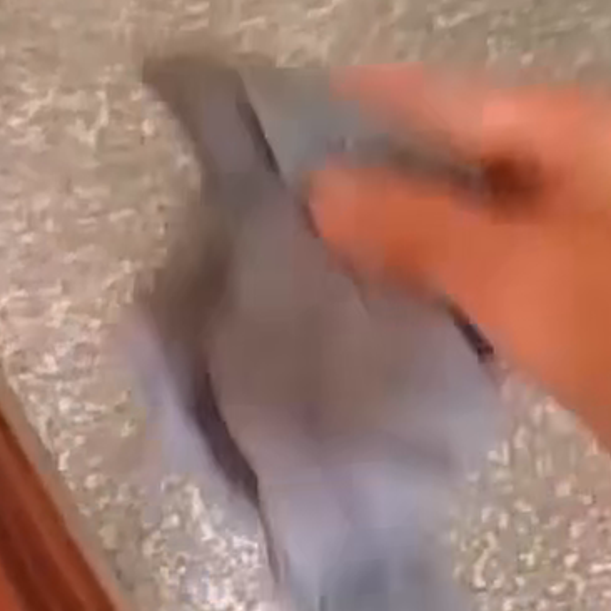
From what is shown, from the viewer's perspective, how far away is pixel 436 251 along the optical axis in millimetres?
279

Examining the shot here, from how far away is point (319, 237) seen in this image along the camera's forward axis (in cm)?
29.3

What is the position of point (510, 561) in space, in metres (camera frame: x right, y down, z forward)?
(0.115, 0.144, 0.692)

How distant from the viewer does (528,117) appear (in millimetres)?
287

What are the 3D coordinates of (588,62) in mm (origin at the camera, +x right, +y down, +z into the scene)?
(173, -148, 771)

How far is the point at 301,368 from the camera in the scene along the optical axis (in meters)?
0.30

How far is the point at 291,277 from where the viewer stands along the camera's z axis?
29.7cm

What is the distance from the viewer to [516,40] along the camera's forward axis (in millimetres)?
782

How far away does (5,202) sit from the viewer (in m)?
0.78

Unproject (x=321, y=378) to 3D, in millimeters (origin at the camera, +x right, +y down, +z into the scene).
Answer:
(4, 17, 296)

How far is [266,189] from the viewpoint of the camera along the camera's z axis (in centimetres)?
29.8

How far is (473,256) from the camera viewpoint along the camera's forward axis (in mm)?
273
